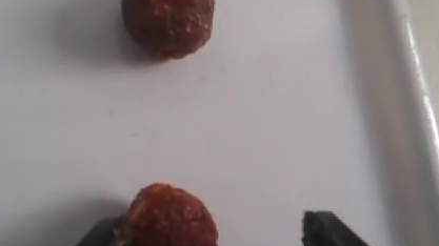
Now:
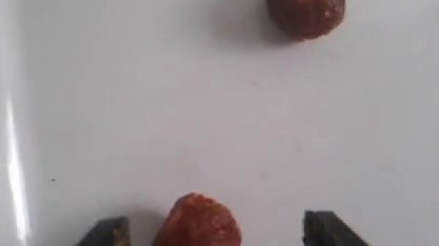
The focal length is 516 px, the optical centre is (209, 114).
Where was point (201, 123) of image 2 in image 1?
[38, 158]
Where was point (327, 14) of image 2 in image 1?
[190, 29]
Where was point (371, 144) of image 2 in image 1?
[243, 181]
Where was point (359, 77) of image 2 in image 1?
[231, 103]
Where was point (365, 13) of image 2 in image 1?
[239, 31]
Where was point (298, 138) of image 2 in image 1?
[159, 174]
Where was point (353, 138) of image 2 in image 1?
[223, 174]
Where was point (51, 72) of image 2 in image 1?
out of view
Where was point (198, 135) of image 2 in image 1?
[33, 172]
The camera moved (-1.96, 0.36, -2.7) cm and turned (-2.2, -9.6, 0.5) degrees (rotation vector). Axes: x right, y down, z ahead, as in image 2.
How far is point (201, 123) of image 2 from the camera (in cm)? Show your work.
In image 1: (38, 158)
Lens distortion: small
Corrected for the turn = (38, 158) rotated by (2.2, 9.6, -0.5) degrees = (130, 138)
Disparity in x = 130 - 201 = -71 px
Pixels from centre = 130 - 209 = -79 px
Depth = (focal length * move right - pixels from centre * move ahead) / disparity = (516 * (-1.96) - (-79) * (-2.7)) / (-71) = (-1011.36 - 213.3) / (-71) = -1224.66 / (-71) = 17.2 cm
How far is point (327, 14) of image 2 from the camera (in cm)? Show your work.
In image 1: (190, 29)
Lens distortion: small
Corrected for the turn = (190, 29) rotated by (2.2, 9.6, -0.5) degrees = (276, 8)
Disparity in x = 276 - 327 = -51 px
Pixels from centre = 276 - 209 = 67 px
Depth = (focal length * move right - pixels from centre * move ahead) / disparity = (516 * (-1.96) - 67 * (-2.7)) / (-51) = (-1011.36 - (-180.9)) / (-51) = -830.46 / (-51) = 16.3 cm
